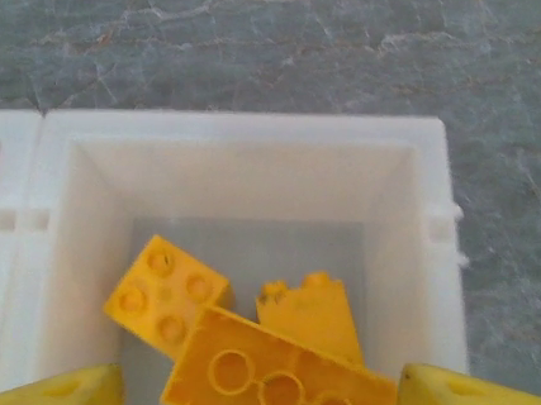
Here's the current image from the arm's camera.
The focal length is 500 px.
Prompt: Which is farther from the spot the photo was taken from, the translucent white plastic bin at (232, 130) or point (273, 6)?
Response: point (273, 6)

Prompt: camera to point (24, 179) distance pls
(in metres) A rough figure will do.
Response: 0.14 m

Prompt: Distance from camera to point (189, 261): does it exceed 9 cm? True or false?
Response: true

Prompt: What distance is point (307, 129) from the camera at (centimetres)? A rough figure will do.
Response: 15 cm

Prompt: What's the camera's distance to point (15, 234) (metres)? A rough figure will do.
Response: 0.13 m

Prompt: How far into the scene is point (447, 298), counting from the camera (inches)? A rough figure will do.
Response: 5 in

